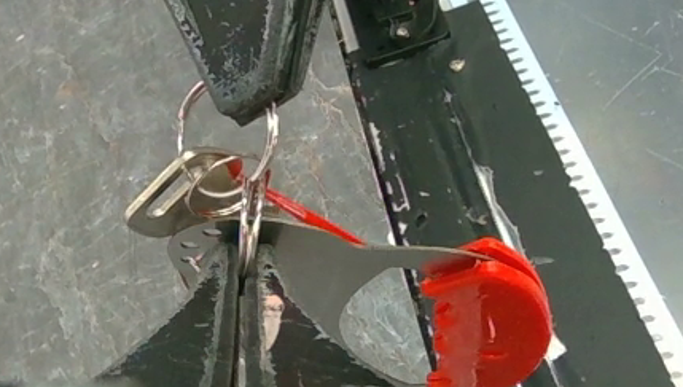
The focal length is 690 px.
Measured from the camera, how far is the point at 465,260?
0.148 metres

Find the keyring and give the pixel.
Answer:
[225, 131]

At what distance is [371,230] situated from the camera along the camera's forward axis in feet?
1.553

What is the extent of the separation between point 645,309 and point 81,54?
53.5 centimetres

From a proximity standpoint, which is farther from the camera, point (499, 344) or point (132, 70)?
point (132, 70)

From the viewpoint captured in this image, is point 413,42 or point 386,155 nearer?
point 386,155

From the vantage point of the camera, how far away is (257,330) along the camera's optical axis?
98 millimetres

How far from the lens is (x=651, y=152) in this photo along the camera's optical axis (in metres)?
0.455

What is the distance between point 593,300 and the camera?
41.2cm

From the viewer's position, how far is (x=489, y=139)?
48.7 centimetres

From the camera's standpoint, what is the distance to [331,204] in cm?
49.1

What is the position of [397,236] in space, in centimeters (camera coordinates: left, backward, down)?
(-3.5, -46.6, 2.8)

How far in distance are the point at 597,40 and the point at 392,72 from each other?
14.6cm

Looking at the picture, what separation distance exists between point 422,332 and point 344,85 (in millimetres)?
213

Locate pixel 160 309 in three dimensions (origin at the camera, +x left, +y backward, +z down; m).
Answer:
(0.129, -0.478, 0.082)

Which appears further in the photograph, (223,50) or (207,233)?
(207,233)

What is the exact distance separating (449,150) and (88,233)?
286 mm

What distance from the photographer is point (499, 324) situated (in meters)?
0.159
